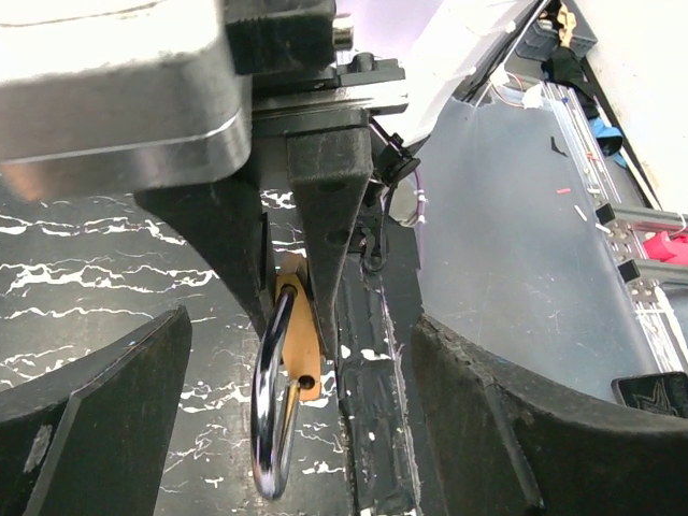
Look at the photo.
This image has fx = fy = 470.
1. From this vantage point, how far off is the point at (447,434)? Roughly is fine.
About 0.11 m.
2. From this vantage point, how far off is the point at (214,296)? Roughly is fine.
About 0.50 m.
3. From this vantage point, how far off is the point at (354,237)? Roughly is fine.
About 0.60 m.
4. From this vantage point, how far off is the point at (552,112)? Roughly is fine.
About 0.93 m.
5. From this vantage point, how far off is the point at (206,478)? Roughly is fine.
About 0.42 m.
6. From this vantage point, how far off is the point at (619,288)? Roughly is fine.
About 0.77 m.
